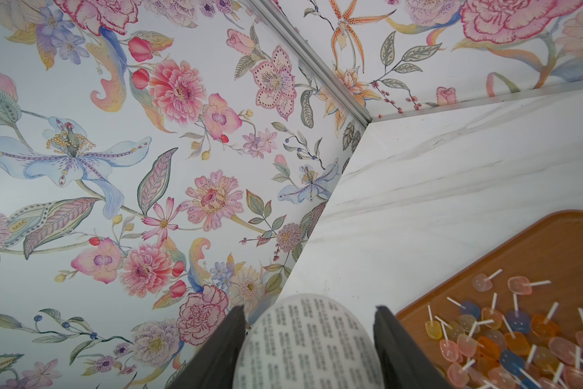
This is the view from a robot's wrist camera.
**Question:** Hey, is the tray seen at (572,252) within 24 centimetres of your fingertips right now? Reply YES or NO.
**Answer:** NO

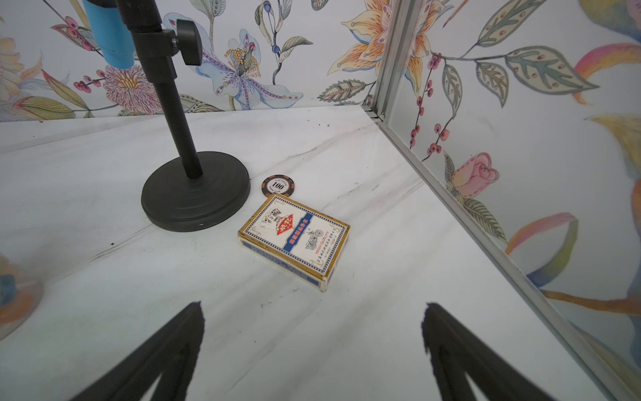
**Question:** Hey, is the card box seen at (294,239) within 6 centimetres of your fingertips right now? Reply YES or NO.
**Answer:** NO

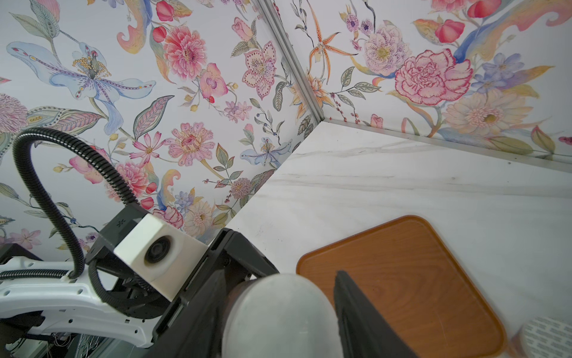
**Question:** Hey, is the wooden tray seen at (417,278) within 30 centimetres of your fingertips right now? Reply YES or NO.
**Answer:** NO

